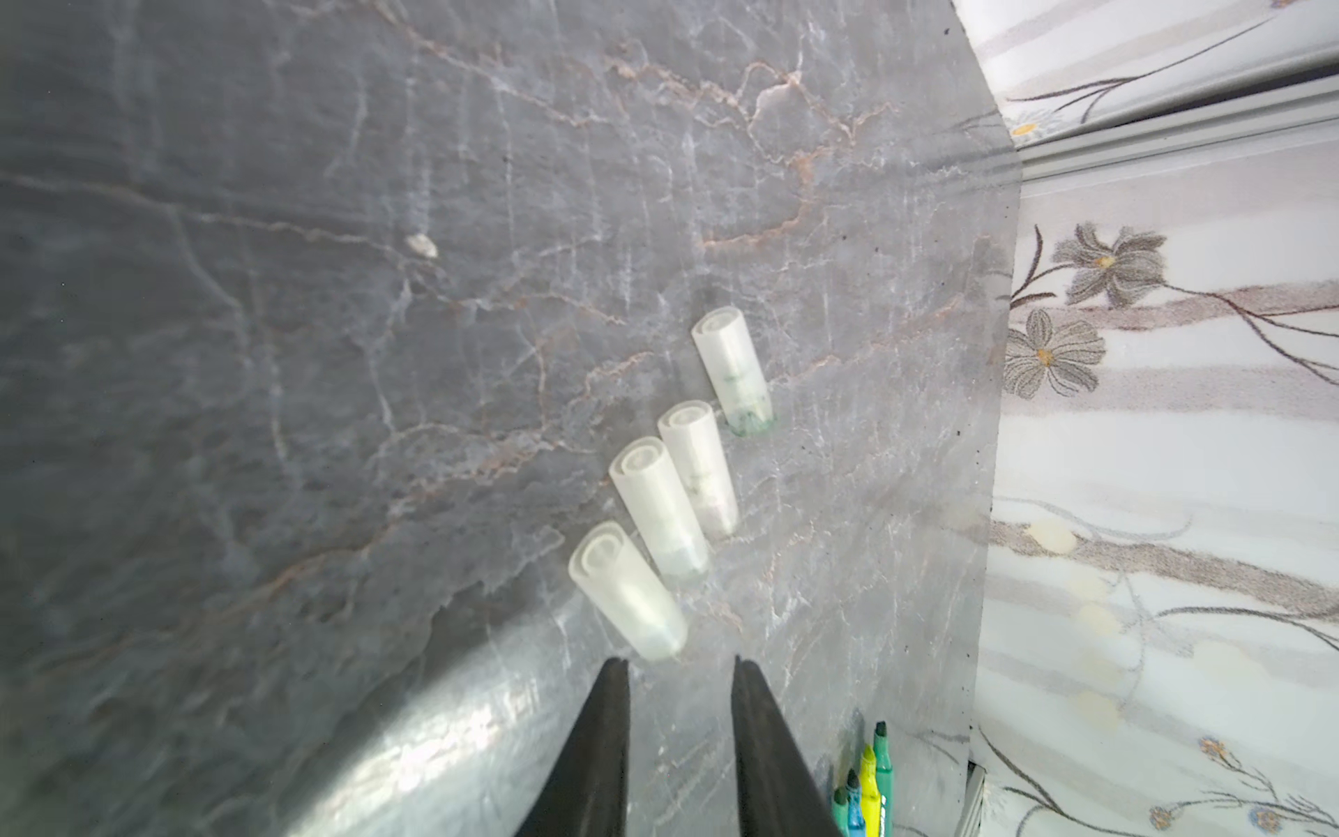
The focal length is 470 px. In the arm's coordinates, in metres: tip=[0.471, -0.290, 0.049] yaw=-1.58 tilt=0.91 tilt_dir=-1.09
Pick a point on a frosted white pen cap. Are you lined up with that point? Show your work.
Frosted white pen cap: pixel (611, 570)
Where the gripper would land if it went straight down: (580, 625)
Offset right in the picture ≈ 0.001 m
Offset up in the picture ≈ 0.016 m
Picture right, in the arm's axes = (cos(yaw), sin(yaw)) = (cos(-1.58), sin(-1.58)) = (-0.009, -1.000)
Picture up, in the arm's axes = (-sin(yaw), cos(yaw)) = (1.000, -0.009)
Move = offset right × picture right + offset up × picture up = 0.001 × (-0.009, -1.000) + 0.016 × (1.000, -0.009) = (0.016, -0.001) m
Goal = tip + move = (0.471, -0.290) + (0.016, -0.001) = (0.487, -0.291) m
Distance to move = √(0.016² + (-0.001)²) = 0.016 m
Lined up (within 0.02 m)? 0.016 < 0.02, so yes
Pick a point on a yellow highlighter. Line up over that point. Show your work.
Yellow highlighter: pixel (872, 800)
Where the gripper would land if it went straight down: (580, 625)
Offset right in the picture ≈ 0.184 m
Offset up in the picture ≈ -0.163 m
Picture right, in the arm's axes = (cos(yaw), sin(yaw)) = (cos(-1.58), sin(-1.58)) = (-0.009, -1.000)
Picture up, in the arm's axes = (-sin(yaw), cos(yaw)) = (1.000, -0.009)
Move = offset right × picture right + offset up × picture up = 0.184 × (-0.009, -1.000) + (-0.163) × (1.000, -0.009) = (-0.165, -0.183) m
Goal = tip + move = (0.471, -0.290) + (-0.165, -0.183) = (0.306, -0.473) m
Distance to move = √((-0.165)² + (-0.183)²) = 0.246 m
Already lined up (within 0.02 m)? 0.246 ≥ 0.02, so no
